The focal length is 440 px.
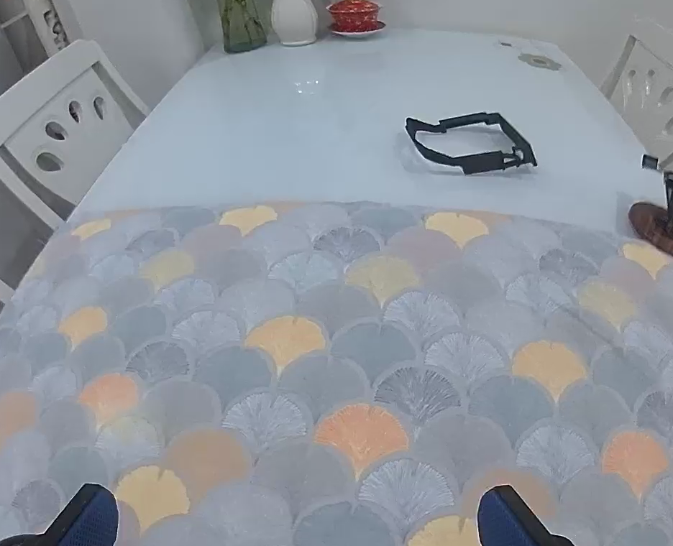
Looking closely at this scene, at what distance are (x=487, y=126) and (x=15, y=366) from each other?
23.54 inches

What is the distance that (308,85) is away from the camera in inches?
26.14

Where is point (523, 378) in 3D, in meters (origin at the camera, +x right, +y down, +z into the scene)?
(0.130, 0.067, 0.278)

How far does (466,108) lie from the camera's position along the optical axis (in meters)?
0.57

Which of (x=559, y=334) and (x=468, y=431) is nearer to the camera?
(x=468, y=431)

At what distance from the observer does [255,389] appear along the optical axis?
0.950ft

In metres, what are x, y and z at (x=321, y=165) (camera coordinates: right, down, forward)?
(-0.015, -0.121, 0.487)

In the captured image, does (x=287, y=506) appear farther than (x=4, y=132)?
No

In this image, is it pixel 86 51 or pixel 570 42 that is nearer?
pixel 86 51

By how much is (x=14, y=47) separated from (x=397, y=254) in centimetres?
121.2

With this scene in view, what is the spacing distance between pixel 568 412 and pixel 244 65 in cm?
78.8

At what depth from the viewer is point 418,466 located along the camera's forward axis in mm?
244

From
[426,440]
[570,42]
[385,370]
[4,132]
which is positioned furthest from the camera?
[570,42]

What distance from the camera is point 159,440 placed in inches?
10.50

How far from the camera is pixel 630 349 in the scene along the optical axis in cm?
28.4

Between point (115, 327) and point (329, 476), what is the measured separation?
8.78 inches

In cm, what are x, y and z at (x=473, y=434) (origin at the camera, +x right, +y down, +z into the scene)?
(8.8, 9.8, 25.5)

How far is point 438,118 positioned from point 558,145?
0.16 meters

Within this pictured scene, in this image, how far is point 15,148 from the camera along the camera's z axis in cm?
51.2

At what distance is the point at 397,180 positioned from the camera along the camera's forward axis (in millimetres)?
456

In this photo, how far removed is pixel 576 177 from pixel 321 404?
395mm

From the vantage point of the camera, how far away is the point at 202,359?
31.0cm

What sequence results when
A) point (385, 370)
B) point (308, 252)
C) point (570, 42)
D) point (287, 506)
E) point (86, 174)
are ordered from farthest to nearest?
point (570, 42), point (86, 174), point (308, 252), point (385, 370), point (287, 506)
